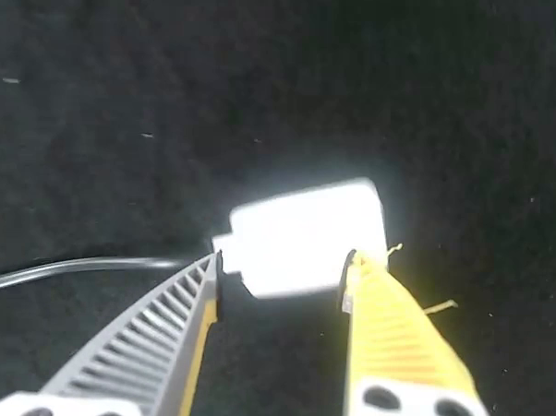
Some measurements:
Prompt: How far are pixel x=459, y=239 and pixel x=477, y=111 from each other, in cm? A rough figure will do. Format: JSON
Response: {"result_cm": 5}

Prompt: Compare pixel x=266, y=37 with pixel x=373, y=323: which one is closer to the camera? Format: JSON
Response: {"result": "pixel x=373, y=323"}

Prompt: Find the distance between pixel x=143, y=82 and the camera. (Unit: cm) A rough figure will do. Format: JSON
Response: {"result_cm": 15}

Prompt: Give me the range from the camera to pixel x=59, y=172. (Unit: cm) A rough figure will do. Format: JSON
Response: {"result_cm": 15}

